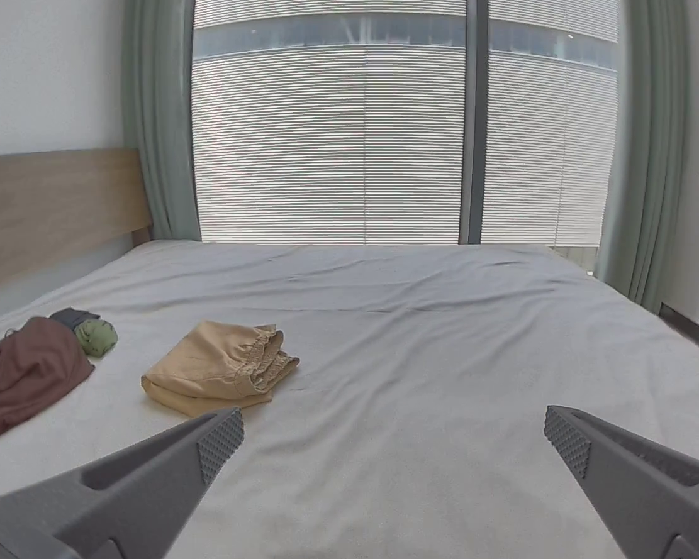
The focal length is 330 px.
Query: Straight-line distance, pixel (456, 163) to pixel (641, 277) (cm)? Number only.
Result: 115.0
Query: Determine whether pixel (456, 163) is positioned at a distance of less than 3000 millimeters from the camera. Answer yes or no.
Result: Yes.
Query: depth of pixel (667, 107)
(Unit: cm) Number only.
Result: 96.7
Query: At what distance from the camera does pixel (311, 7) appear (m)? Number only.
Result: 1.249
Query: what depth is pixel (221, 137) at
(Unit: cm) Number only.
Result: 149.2
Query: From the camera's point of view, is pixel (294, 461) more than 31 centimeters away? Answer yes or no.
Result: Yes.
